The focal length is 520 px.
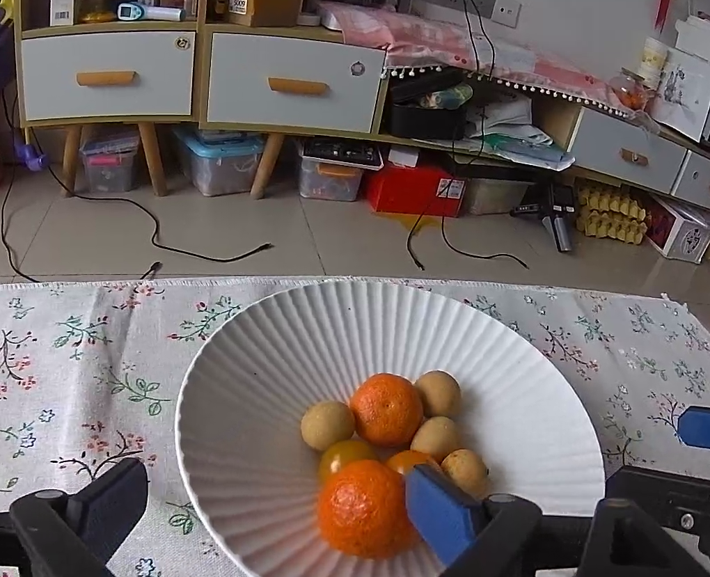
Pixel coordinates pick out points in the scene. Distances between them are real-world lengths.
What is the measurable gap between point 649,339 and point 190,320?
402 millimetres

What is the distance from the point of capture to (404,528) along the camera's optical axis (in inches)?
7.08

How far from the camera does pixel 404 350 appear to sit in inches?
11.87

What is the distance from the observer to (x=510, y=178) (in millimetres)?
1308

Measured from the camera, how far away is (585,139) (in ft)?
4.084

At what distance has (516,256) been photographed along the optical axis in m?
1.239

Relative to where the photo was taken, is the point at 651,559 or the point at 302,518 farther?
the point at 302,518

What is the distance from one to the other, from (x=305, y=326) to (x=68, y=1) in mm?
952

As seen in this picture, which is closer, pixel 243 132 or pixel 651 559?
pixel 651 559

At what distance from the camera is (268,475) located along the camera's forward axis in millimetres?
217

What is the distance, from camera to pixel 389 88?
108.5 centimetres

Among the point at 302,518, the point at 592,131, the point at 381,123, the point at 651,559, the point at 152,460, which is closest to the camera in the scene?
the point at 651,559

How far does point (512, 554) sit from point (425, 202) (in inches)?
48.37

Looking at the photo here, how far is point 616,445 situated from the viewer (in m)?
0.313

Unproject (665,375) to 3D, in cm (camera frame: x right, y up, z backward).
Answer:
(27.4, -6.5, -39.0)

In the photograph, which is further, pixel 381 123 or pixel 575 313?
pixel 381 123

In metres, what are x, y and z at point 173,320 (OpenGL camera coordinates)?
(-0.116, -0.019, -0.318)

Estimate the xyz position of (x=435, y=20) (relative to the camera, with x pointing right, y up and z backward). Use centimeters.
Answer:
(23.4, 71.5, -124.5)

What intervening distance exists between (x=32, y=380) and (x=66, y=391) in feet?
0.088

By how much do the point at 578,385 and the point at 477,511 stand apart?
28.7cm

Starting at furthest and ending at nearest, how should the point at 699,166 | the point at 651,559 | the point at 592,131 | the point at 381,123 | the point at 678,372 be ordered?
the point at 699,166, the point at 592,131, the point at 381,123, the point at 678,372, the point at 651,559

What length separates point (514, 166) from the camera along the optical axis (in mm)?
1274

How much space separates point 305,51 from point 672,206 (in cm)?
128.8
